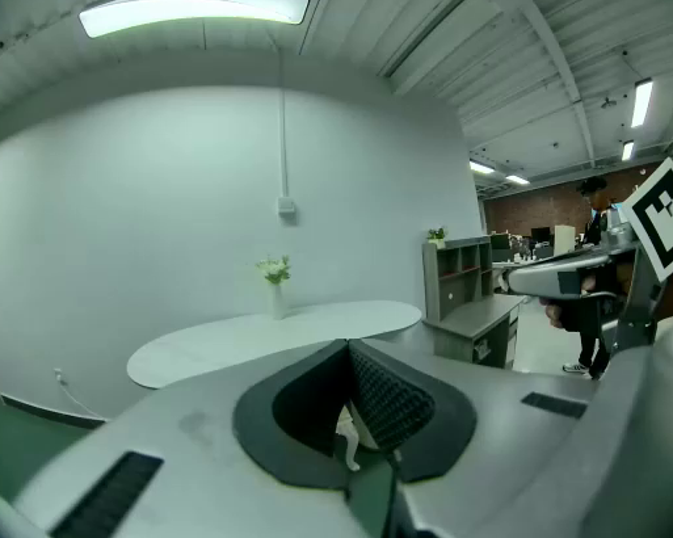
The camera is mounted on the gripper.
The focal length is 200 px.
Question: What's the extra depth of the spot at (183, 315) beyond the spot at (387, 331)?
Answer: approx. 19.6 centimeters

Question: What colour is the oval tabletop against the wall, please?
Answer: White.

Question: Do you think the spot at (256, 341) or the spot at (327, 101) is closer to the camera?
Answer: the spot at (256, 341)

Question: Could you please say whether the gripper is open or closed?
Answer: It looks closed, with the fingertips together.

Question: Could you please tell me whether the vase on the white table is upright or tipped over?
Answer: The vase is standing upright.

Question: Identify whichever of the table at (232, 340) and the spot at (375, 294) lies farther from the camera.
Answer: the spot at (375, 294)

